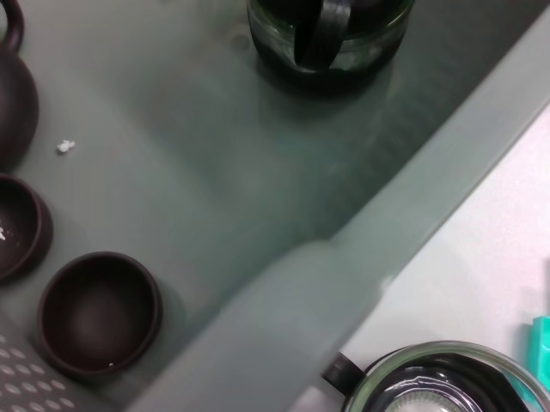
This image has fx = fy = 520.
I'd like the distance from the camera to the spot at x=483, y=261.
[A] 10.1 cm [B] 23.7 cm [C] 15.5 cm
B
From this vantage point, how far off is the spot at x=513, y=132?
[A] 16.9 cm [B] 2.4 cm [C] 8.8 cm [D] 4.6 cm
C
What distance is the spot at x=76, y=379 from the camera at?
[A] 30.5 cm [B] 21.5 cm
B
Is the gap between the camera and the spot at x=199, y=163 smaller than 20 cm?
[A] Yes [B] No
B
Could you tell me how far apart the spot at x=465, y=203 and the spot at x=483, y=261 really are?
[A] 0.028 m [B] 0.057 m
A
